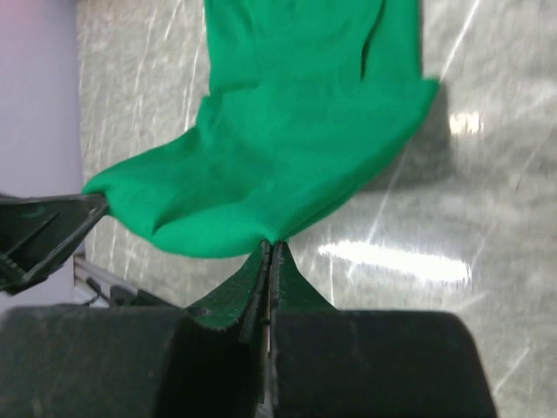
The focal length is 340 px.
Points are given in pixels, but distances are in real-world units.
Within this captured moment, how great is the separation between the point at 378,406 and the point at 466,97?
24.8 cm

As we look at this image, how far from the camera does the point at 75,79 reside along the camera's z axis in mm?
683

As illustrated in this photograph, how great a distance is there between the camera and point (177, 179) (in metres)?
0.281

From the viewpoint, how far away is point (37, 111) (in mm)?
649

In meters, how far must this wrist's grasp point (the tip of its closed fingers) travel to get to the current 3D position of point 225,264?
0.267

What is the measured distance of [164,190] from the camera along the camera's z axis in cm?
26.7

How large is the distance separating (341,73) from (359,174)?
0.328 feet

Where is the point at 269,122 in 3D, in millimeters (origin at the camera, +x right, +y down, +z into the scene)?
(-15, -79, 321)

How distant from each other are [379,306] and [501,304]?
89 mm

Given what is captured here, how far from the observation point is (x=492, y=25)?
0.217 m

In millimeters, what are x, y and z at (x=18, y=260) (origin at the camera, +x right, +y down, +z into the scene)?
(-203, 41, 258)

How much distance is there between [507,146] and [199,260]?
352 mm

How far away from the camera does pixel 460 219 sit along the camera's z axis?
0.237m

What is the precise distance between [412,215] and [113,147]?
50.8cm

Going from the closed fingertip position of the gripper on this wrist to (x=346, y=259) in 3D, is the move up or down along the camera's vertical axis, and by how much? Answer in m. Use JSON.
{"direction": "down", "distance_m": 0.027}

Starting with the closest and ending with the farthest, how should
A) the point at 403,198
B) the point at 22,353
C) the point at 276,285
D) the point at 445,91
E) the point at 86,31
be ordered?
the point at 22,353, the point at 276,285, the point at 445,91, the point at 403,198, the point at 86,31

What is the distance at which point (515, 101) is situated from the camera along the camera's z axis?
0.694 feet

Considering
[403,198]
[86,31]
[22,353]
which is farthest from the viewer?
[86,31]

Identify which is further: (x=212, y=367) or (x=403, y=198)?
(x=403, y=198)

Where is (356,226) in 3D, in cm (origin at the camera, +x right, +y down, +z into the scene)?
(6.0, 1.7, 29.0)

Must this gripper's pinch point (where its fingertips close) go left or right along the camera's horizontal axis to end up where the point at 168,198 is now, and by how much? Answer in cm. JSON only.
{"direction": "left", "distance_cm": 8.3}

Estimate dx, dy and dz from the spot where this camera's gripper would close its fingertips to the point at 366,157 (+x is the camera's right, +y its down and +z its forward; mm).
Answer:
(62, -53, 90)

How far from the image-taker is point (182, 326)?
36 millimetres

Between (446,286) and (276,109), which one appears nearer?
(446,286)

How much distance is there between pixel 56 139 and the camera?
2.219ft

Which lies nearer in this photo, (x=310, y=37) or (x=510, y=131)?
(x=510, y=131)
